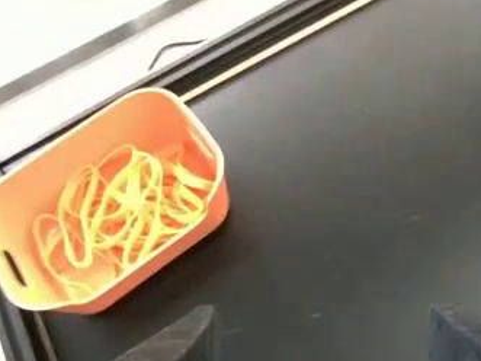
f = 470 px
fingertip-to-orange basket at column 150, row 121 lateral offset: Left: 10.4 cm.
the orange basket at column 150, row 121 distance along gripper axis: 24.7 cm.
